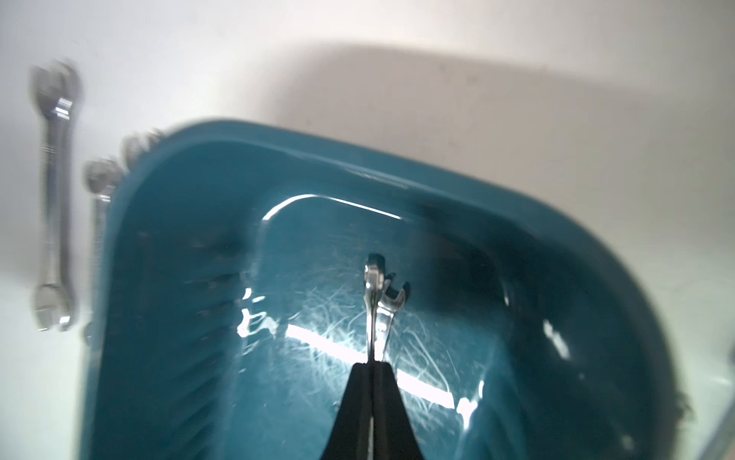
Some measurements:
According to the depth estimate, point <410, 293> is 12.9 centimetres from the camera.
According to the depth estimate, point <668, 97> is 10.1 centimetres from the camera.
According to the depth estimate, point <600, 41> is 10.4 centimetres from the camera.
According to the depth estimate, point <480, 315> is 12.2 centimetres from the camera.
